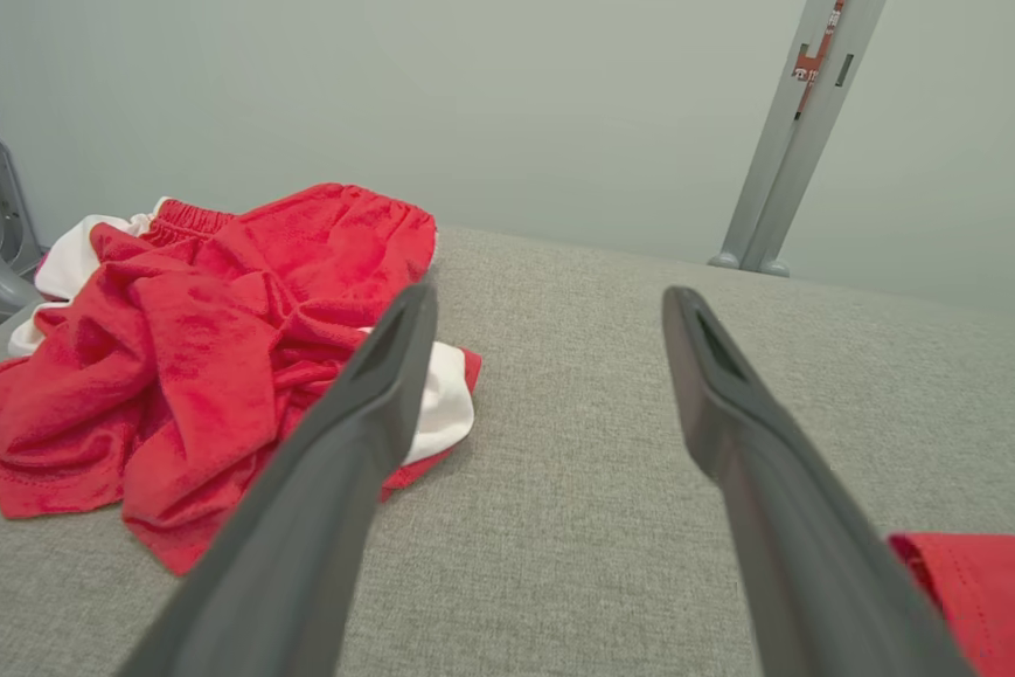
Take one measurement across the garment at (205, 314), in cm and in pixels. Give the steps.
True span ≈ 19.0 cm
Endpoints: (48, 513), (304, 191)
Span in pixels = √((304 − 48)² + (513 − 191)²) = 411 px
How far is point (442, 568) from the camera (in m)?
0.19
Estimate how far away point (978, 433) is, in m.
0.29
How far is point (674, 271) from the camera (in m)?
0.41
